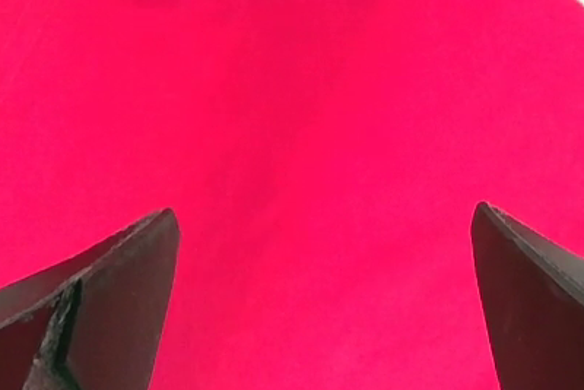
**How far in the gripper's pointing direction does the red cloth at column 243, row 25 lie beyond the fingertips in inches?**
4.4 inches from the fingertips.

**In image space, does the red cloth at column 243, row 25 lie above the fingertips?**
Yes.

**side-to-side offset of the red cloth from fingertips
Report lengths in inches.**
1.3 inches left or so.

